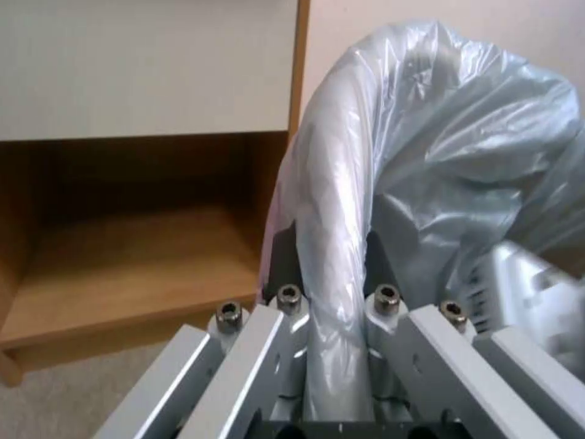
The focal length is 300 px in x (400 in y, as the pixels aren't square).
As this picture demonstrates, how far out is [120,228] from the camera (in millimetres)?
540

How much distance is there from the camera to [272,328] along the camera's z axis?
83mm

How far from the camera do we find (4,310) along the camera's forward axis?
0.403 m

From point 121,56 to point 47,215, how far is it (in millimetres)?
390

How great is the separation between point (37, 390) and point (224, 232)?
0.320 metres

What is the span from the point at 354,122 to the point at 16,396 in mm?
545

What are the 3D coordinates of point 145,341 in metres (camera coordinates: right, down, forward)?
(-0.232, 0.145, 0.472)

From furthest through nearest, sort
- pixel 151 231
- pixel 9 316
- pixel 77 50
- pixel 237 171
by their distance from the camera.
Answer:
pixel 237 171
pixel 151 231
pixel 9 316
pixel 77 50

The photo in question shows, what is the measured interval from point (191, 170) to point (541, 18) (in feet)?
3.264

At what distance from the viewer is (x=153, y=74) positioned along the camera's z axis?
0.294 meters

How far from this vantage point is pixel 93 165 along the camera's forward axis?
1.974 feet

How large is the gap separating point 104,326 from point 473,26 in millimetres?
959

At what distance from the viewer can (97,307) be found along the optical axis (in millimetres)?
430

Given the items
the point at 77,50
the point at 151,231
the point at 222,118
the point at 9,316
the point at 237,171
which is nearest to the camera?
the point at 77,50

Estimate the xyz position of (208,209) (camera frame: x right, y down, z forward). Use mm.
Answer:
(-169, -15, 603)

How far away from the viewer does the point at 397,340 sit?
0.087 m

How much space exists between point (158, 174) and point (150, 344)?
0.288 m

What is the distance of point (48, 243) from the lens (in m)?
0.498

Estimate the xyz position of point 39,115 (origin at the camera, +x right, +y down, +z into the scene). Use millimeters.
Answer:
(-239, -73, 280)

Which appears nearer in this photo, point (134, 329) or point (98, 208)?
point (134, 329)

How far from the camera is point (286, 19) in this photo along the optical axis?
306mm

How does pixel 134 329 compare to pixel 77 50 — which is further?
pixel 134 329

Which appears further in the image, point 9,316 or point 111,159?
point 111,159
